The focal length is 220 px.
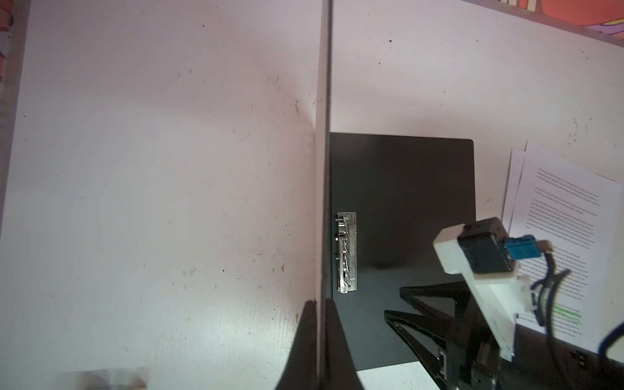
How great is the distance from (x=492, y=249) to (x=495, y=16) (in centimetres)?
41.4

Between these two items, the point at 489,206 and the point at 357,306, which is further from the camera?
the point at 489,206

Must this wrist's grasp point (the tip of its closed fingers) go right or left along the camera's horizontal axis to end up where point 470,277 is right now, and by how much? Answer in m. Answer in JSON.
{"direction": "right", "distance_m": 0.125}

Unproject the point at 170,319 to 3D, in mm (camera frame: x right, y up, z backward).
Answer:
(-170, -142, -259)

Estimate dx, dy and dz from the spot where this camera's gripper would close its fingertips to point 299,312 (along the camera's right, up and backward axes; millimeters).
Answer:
(-18, -97, -192)

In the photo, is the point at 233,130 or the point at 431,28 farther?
the point at 431,28

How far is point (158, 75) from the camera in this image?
26.5 cm

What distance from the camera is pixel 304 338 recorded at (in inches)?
2.81

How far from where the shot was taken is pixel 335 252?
11.58 inches

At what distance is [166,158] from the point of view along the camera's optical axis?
0.866 ft

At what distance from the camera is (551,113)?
14.95 inches

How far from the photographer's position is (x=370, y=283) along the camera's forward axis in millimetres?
304

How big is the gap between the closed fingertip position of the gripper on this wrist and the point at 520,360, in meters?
0.185

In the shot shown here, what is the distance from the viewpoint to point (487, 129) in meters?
0.354

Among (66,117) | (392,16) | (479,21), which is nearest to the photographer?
(66,117)

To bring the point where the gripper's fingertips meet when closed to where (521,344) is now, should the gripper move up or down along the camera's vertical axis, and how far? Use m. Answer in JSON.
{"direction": "down", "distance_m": 0.060}

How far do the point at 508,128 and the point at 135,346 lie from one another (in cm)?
60.1

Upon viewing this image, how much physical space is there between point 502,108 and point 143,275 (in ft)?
1.861

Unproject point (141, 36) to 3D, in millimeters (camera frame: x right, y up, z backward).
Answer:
(-208, 176, -264)

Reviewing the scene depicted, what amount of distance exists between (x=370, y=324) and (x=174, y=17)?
45.3cm

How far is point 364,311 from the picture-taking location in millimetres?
301

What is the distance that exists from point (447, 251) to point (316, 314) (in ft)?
0.473

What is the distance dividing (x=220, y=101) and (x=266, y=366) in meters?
0.320

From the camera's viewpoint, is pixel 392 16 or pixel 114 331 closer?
pixel 114 331

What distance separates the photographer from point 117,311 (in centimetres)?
24.9

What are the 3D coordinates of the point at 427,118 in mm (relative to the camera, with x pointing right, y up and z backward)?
(174, 105, -333)

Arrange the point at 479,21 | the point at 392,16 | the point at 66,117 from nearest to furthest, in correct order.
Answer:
the point at 66,117 → the point at 392,16 → the point at 479,21
